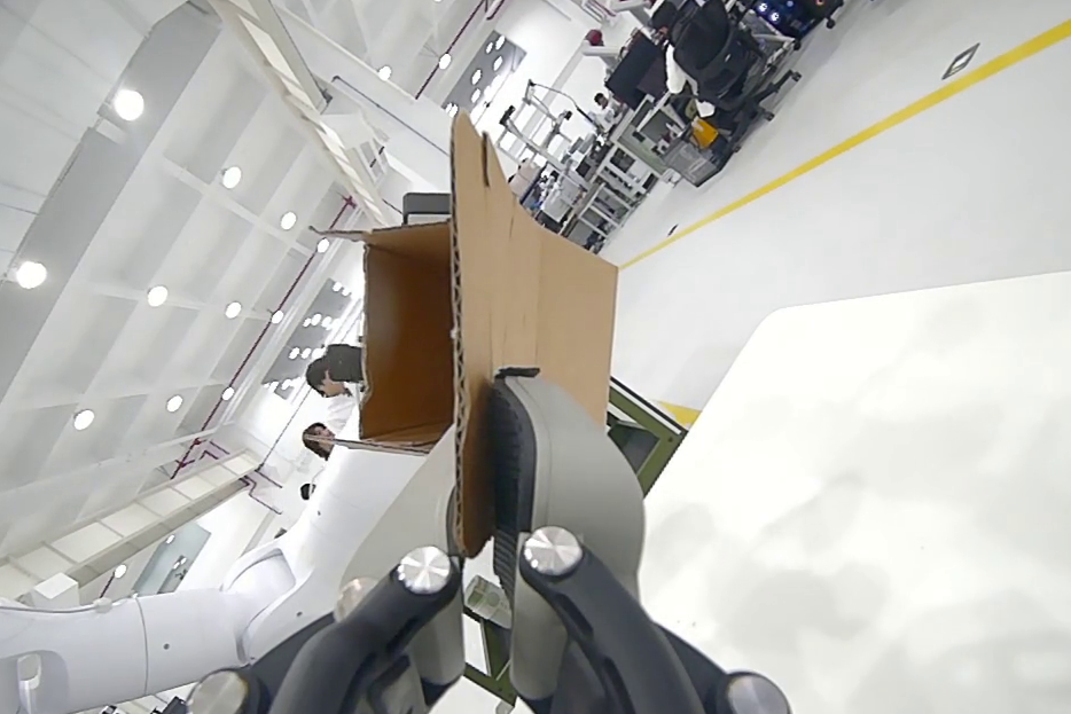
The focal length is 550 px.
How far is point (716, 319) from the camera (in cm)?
226.8
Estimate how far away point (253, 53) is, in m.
4.118
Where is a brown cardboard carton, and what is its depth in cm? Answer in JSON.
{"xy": [481, 295], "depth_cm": 11.6}
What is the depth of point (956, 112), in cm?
158.3
